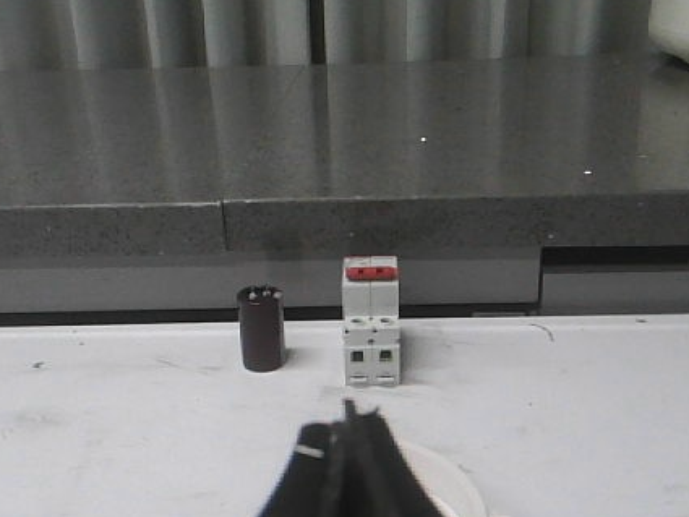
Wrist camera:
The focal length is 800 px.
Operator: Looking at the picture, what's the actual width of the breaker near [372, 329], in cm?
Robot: 3.3 cm.
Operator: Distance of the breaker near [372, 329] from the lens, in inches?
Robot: 19.4 in.
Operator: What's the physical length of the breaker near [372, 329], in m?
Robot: 0.082 m.
